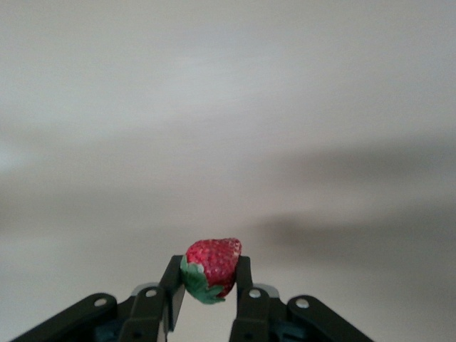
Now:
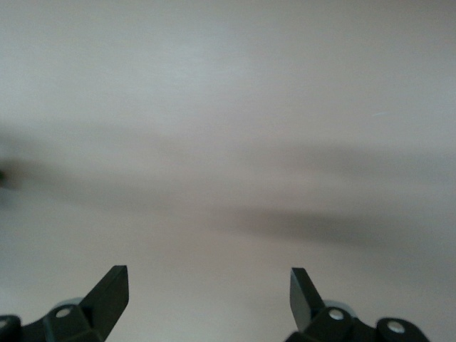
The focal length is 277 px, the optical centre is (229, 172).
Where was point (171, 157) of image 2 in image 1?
[212, 80]
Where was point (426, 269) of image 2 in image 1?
out of view
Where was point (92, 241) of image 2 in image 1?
[131, 246]
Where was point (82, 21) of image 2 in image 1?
out of view
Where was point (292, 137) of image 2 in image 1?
out of view
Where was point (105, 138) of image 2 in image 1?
[116, 87]
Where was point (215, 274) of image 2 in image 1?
[327, 254]
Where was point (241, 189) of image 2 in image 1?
[337, 92]
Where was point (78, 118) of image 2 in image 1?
[75, 73]
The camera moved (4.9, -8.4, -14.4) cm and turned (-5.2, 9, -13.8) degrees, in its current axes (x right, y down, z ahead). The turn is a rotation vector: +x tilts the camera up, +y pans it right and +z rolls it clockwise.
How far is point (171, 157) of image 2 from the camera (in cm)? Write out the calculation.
Same point in image 1: (212, 80)
Lens distortion: small
Without the rotation = (212, 80) rotated by (5.2, -9, 13.8) degrees = (194, 43)
Shift in y = 43 - 157 = -114 px
Pixels from centre = 43 - 172 = -129 px
Depth = (focal length * move down - pixels from centre * move ahead) / shift = (277 * (-8.4) - (-129) * (-14.4)) / (-114) = (-2326.8 - 1857.6) / (-114) = -4184.4 / (-114) = 36.7 cm
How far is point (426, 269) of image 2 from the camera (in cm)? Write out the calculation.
Same point in image 1: out of view, so can't triangulate
Depth by eye: about 34.3 cm
